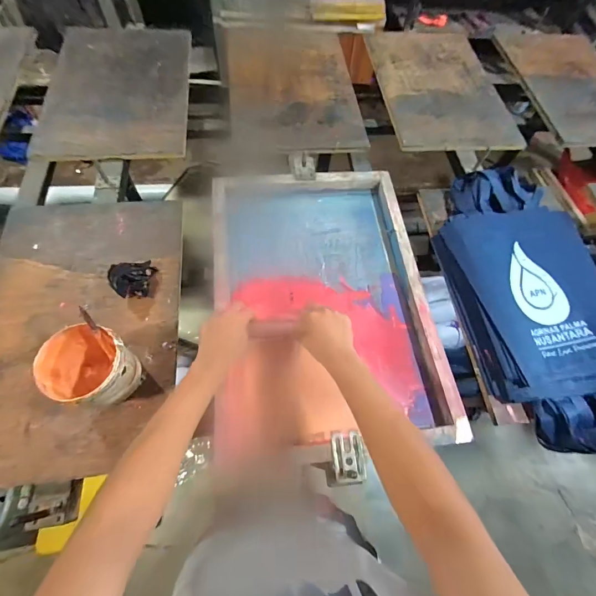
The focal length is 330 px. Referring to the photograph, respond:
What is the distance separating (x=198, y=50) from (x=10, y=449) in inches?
100.94

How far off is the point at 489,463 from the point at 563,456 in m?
0.520

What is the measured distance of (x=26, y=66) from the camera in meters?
1.935

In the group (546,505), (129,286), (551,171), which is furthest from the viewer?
(551,171)

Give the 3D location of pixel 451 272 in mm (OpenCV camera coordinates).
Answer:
(372, -62, 788)

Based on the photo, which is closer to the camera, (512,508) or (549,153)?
(512,508)

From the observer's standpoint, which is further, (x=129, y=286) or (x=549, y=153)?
(x=549, y=153)

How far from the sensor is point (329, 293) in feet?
2.409

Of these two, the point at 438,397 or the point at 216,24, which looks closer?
the point at 438,397

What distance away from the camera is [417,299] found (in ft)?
2.319

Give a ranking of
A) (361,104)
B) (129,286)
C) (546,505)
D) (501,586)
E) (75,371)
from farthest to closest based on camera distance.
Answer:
1. (361,104)
2. (546,505)
3. (129,286)
4. (75,371)
5. (501,586)

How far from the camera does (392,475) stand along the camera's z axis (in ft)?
1.286

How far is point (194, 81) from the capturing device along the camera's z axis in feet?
7.180

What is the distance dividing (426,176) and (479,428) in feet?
5.179

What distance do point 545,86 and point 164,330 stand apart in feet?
5.093

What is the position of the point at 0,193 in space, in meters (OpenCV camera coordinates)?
(-1.632, -0.572, 1.783)

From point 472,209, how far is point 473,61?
0.736 m

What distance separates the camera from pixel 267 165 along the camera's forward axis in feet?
3.354

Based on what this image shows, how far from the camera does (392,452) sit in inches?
15.60

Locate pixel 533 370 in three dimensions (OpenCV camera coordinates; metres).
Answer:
(0.472, 0.146, 0.653)

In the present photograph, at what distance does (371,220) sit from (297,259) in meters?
0.227

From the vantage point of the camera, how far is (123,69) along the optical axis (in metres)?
1.050

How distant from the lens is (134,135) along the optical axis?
95.2 centimetres
